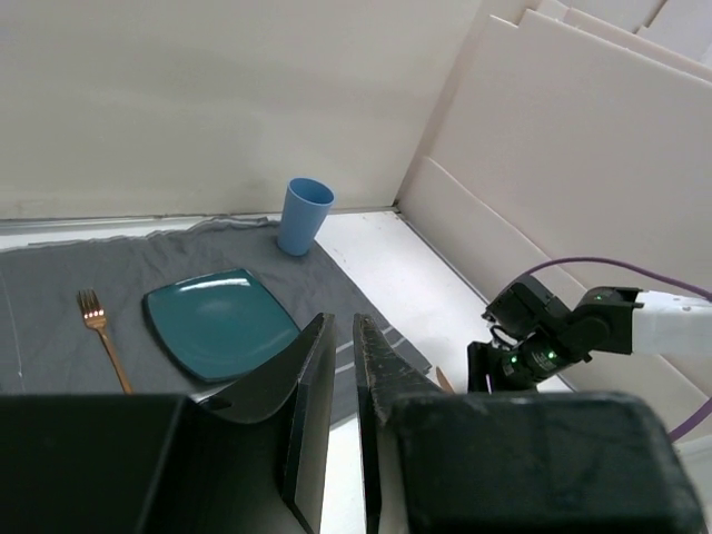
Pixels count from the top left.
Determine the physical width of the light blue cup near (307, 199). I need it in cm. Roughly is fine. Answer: Just about 7 centimetres.
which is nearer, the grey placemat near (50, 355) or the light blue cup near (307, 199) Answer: Closer: the grey placemat
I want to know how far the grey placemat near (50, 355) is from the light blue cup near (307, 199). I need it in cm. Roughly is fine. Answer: The distance is about 47 centimetres.
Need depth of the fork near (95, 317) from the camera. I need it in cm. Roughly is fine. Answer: Close to 55 centimetres.
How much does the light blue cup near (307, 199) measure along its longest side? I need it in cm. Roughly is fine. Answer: 14 centimetres.
